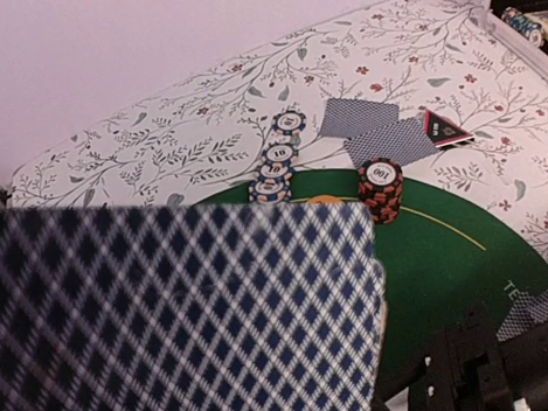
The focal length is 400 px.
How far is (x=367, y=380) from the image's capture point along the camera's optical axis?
0.064 meters

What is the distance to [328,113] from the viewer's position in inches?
17.59

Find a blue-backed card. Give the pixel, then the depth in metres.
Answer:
(167, 338), 0.047 metres

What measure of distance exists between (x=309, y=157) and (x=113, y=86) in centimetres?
29.0

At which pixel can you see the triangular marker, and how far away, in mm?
(446, 129), 404 mm

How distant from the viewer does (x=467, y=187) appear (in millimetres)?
360

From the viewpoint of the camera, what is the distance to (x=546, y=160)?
0.359 meters

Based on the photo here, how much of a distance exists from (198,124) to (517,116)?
388 millimetres

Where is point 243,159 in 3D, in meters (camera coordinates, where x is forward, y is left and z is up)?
(0.430, 0.033, 0.050)

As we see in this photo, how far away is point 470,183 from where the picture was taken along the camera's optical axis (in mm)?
362

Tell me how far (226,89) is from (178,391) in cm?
49.8

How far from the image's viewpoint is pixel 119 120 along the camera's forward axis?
0.516m

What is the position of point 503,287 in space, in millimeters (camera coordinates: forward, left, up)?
(296, -194, -71)

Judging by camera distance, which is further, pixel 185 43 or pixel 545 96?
pixel 185 43

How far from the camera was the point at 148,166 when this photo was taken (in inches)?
17.75

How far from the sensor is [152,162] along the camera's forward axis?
455 millimetres

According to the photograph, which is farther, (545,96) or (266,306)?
(545,96)

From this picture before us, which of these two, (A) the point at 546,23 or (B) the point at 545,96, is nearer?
(B) the point at 545,96

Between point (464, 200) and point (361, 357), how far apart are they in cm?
33.5
